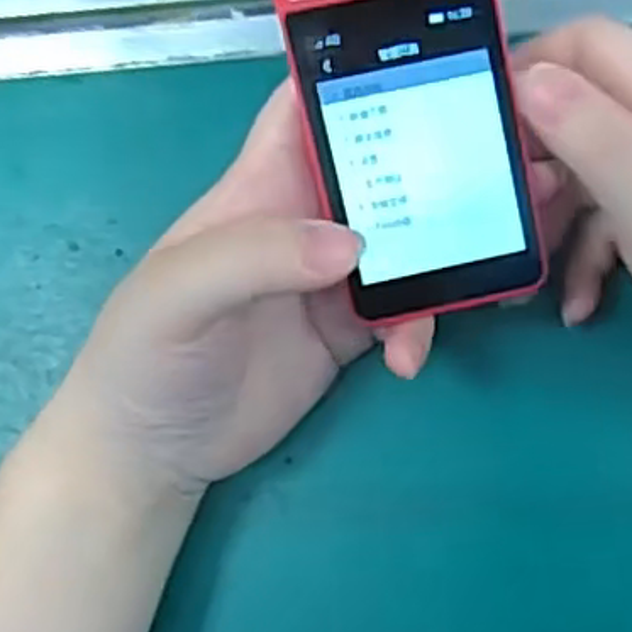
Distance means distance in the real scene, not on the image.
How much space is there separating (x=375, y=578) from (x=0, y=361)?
0.496ft

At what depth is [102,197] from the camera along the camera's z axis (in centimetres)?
39.3

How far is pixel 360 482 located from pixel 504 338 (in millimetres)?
69

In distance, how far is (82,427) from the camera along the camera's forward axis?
313mm

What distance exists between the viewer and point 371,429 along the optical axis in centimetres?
36.2

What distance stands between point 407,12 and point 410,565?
18.5 cm

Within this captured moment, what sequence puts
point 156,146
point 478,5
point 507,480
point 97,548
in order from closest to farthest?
point 478,5 < point 97,548 < point 507,480 < point 156,146

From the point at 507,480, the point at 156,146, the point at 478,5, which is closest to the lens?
the point at 478,5

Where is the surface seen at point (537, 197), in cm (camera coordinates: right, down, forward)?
(7.0, -3.7, 32.0)

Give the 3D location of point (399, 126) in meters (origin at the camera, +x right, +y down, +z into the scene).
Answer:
(0.024, -0.055, 0.299)

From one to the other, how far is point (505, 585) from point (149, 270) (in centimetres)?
16.3

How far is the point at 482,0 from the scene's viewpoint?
0.285 meters

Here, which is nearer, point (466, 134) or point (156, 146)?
point (466, 134)

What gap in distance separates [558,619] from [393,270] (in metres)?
0.133

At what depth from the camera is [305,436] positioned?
364 millimetres

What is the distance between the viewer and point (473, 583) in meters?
0.358

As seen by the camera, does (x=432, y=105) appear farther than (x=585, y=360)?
No

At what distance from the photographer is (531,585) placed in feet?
1.159

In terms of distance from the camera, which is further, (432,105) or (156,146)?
(156,146)

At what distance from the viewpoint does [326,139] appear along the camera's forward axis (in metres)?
0.300

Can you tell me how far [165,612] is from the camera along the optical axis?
36.5cm

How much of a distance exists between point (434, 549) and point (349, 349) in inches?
2.94

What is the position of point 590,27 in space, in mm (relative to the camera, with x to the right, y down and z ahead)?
(84, -89, 307)
